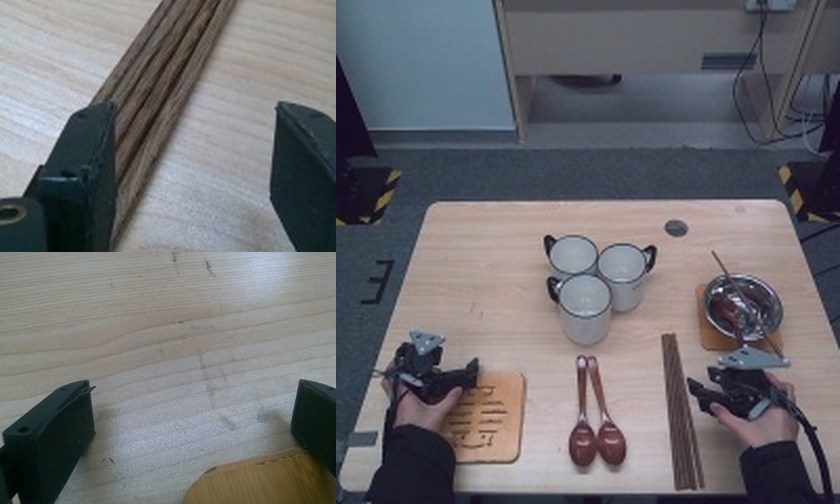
Estimate the camera's range to the surface at column 141, row 203. [millimeters] Roughly is fine.
=> 143
Estimate the camera's range to the surface at column 196, row 120. [millimeters] Roughly is fine.
=> 154
Estimate the camera's range to the surface at column 260, row 64. [millimeters] Roughly is fine.
=> 162
Estimate the camera's range to the surface at column 201, row 50. [millimeters] Roughly is fine.
=> 162
Estimate the camera's range to the surface at column 69, row 29. [millimeters] Roughly is fine.
=> 176
Estimate the camera's range to the surface at column 141, row 182. [millimeters] Roughly is fine.
=> 143
The surface at column 192, row 182 — depth? [millimeters] Roughly is fine.
=> 144
Any idea how far the surface at column 260, row 64 is from the surface at column 192, row 182? [millimeters] Roughly is fine.
=> 51
